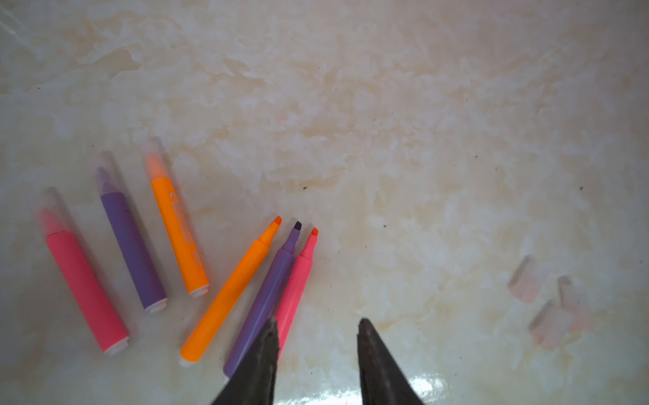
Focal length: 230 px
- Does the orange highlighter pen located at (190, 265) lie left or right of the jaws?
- Left!
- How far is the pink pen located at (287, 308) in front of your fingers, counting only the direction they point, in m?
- 0.064 m from the fingertips.
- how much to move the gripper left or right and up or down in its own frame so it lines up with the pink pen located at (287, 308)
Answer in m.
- It's 0.021 m left and 0.063 m down in the gripper's frame.
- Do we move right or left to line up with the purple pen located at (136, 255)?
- I'm going with left.
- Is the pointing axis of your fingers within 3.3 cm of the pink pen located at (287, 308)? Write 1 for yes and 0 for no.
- 0
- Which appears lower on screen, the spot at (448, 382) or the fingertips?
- The spot at (448, 382) is lower in the image.
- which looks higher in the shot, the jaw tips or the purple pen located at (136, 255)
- In the shot, the purple pen located at (136, 255) appears higher than the jaw tips.
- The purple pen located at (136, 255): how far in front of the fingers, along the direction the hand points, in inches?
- Roughly 3.2 in.
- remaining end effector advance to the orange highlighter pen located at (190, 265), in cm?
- 7.8 cm forward.
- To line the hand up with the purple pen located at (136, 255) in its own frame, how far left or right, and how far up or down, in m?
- It's 0.137 m left and 0.026 m down.
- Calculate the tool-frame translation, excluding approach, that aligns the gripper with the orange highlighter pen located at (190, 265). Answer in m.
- Move 0.096 m left and 0.033 m down.
